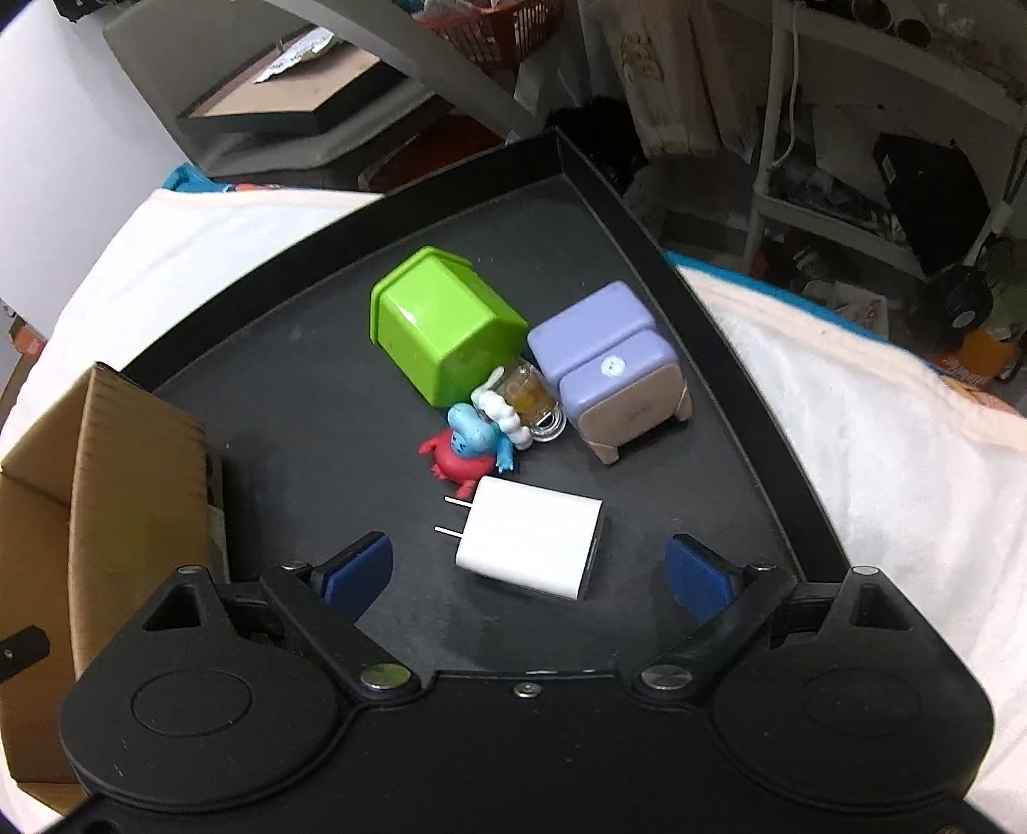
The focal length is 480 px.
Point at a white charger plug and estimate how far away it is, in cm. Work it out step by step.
Location: (533, 536)
Opposite edges: (466, 521), (594, 552)
Size in pixels = sqrt((594 - 466)^2 + (552 - 521)^2) = 132 px
Actual size ≈ 4.6 cm
Distance = focal length * actual size / size in pixels = 480 * 4.6 / 132 = 16.7 cm
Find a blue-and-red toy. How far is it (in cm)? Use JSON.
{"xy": [469, 450], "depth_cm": 18.0}
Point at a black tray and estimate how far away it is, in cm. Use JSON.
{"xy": [309, 398], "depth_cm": 22.7}
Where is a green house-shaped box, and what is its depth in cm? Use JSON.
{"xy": [443, 324], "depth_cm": 17.1}
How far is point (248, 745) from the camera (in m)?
0.038
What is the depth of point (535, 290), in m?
0.223
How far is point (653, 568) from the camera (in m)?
0.163
